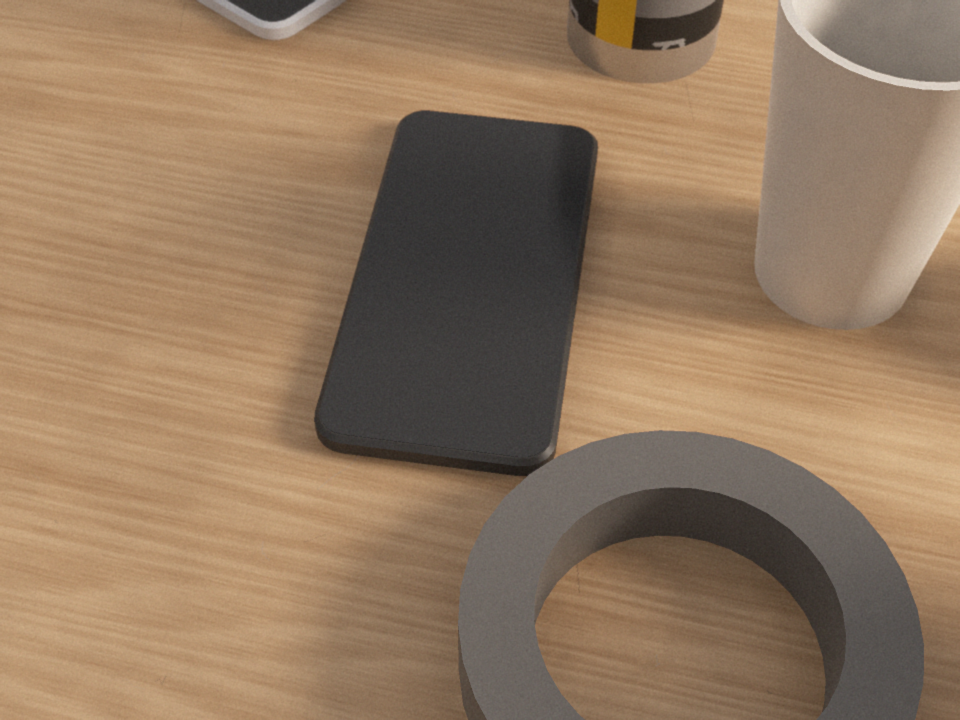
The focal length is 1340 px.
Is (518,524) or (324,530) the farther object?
(324,530)

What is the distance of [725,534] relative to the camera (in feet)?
1.190

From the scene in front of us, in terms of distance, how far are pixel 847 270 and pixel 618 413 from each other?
0.260 ft

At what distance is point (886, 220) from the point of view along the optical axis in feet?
1.224

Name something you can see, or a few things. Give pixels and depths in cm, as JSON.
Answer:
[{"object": "phone", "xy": [464, 296], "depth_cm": 41.4}]

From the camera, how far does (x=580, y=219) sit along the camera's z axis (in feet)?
1.431

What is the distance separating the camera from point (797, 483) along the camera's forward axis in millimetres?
352

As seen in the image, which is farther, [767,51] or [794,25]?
[767,51]

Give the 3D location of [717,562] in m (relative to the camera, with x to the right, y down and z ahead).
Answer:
(0.065, 0.055, 0.364)

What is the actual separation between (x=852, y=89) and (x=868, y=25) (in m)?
0.065

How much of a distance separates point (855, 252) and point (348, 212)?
166 mm

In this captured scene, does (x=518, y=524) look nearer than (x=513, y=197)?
Yes

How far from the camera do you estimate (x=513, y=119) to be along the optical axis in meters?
0.467

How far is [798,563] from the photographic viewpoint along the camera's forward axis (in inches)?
13.69

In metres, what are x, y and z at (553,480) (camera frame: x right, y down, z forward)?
(0.019, 0.032, 0.352)

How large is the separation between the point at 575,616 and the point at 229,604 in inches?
3.62

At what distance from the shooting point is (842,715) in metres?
0.311

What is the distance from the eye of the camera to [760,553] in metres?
0.360
